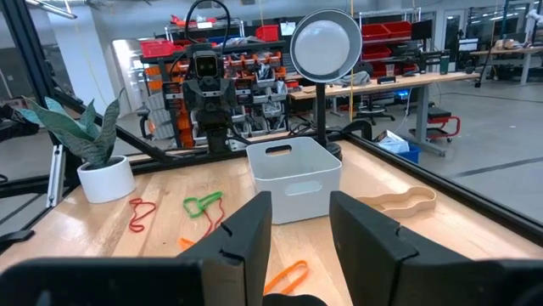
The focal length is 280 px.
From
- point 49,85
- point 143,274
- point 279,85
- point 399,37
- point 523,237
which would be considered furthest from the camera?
point 399,37

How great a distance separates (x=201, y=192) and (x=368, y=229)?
1.751ft

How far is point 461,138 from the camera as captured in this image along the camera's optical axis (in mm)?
3081

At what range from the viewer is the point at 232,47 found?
222.1 cm

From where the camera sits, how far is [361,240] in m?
0.08

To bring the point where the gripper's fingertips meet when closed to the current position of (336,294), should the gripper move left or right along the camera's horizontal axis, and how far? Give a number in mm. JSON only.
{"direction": "right", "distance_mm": 58}

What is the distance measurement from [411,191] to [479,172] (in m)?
2.36

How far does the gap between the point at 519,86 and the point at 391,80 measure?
452.9 centimetres

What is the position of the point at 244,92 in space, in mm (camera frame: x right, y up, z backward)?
(-233, 521, -2272)

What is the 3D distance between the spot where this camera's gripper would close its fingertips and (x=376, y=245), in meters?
0.04

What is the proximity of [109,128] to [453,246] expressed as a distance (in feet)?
2.04

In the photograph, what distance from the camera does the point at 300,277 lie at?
321 mm

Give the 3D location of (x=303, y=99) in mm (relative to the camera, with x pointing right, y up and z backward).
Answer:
(340, 620, -3078)

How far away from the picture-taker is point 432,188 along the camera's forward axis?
0.48 m

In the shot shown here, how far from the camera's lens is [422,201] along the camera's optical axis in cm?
42.4

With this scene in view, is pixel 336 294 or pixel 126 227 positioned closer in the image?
pixel 336 294

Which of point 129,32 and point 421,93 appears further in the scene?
point 129,32

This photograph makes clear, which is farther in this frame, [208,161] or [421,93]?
[421,93]

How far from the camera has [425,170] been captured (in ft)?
1.70

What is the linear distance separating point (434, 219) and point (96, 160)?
0.63 m

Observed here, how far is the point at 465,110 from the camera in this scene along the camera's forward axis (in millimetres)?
4195

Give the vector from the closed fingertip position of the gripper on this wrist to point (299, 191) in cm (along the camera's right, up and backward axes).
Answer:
(3.1, -3.7, -31.1)

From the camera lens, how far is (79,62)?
454.7 cm

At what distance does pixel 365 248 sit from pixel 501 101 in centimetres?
588.5

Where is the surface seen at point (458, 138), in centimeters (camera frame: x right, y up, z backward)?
(212.9, 19.8, -312.3)

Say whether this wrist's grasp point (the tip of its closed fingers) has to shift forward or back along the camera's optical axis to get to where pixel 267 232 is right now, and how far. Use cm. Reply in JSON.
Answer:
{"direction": "back", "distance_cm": 2.0}

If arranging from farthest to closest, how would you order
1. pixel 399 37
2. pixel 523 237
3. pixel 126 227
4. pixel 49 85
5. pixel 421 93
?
1. pixel 399 37
2. pixel 421 93
3. pixel 49 85
4. pixel 126 227
5. pixel 523 237
